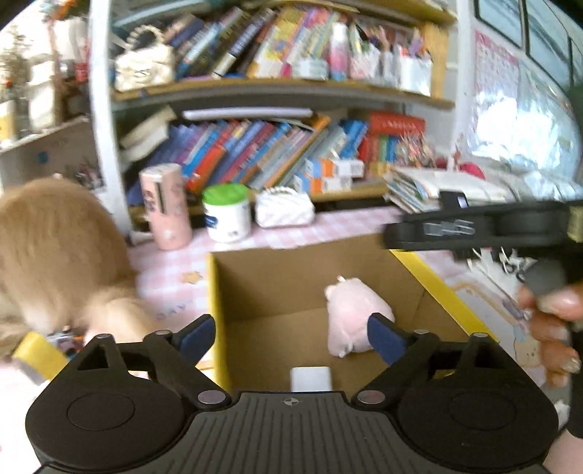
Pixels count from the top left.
Would cropping away the left half of this picture keep the pink tumbler in view? -> No
If the gripper ignored the item closer to the image's bottom edge, which of the pink tumbler or the pink plush toy would it pick? -> The pink tumbler
Supposing the image were spun a quarter turn twice, would the white quilted purse lie to the right or left of the pink tumbler? -> Left
Cutting away the image from the bottom up, is the green-lidded white jar gone before the pink plush toy? -> No
If the green-lidded white jar were put where the pink plush toy is and the pink plush toy where the green-lidded white jar is, would the pink plush toy be moving away from the camera? -> Yes
